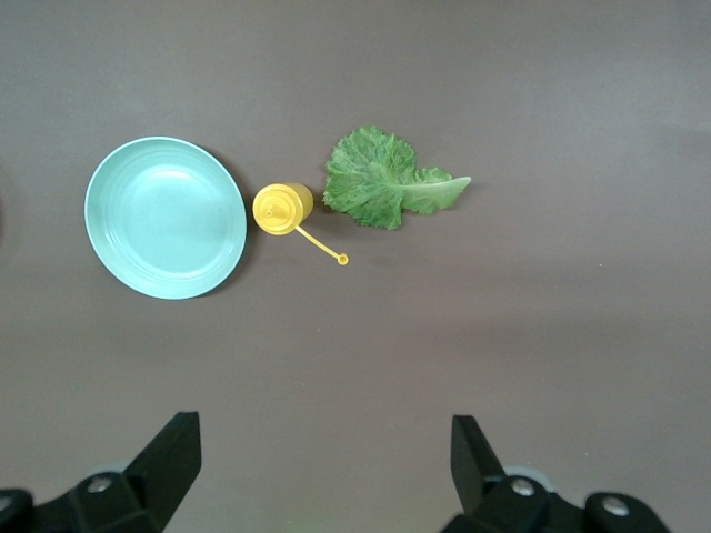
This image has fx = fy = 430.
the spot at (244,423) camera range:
61.0cm
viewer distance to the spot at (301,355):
58.7cm
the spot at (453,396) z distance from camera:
59.8cm
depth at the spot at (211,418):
60.9cm
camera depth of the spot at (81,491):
10.2cm
